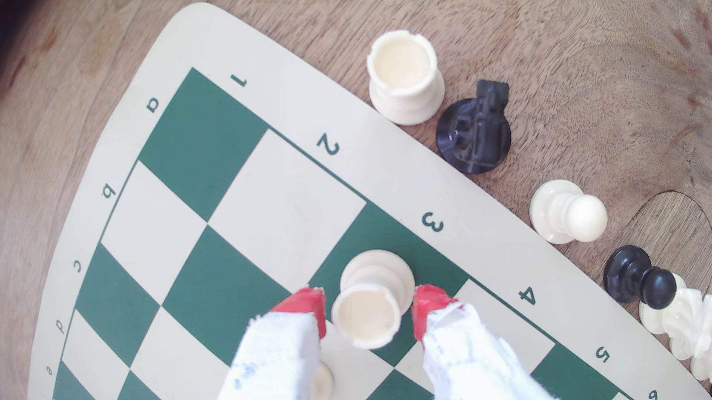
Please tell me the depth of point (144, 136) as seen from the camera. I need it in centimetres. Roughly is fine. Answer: Roughly 14 centimetres.
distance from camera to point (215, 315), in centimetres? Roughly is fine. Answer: Roughly 14 centimetres.
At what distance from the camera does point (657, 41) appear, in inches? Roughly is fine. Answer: Roughly 5 inches.
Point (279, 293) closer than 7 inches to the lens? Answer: Yes.
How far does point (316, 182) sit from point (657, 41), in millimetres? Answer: Roughly 130 millimetres.
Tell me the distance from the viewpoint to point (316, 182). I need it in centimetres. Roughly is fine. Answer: Roughly 14 centimetres.
